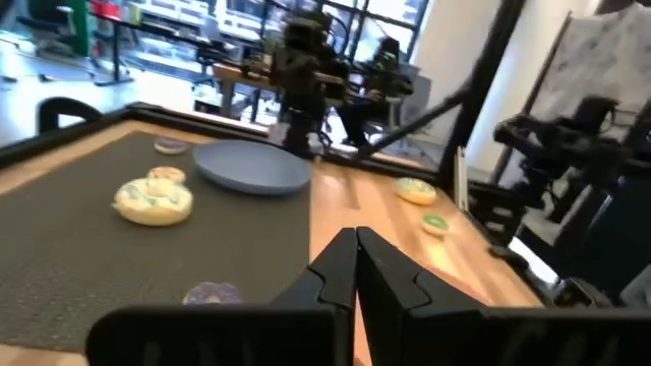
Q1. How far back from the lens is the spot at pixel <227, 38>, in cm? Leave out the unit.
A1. 399.7

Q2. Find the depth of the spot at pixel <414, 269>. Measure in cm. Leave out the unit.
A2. 7.4

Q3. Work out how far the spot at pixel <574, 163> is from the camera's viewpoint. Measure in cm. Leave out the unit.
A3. 72.3

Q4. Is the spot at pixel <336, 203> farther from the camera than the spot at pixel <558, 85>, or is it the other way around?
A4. spot at pixel <558, 85>

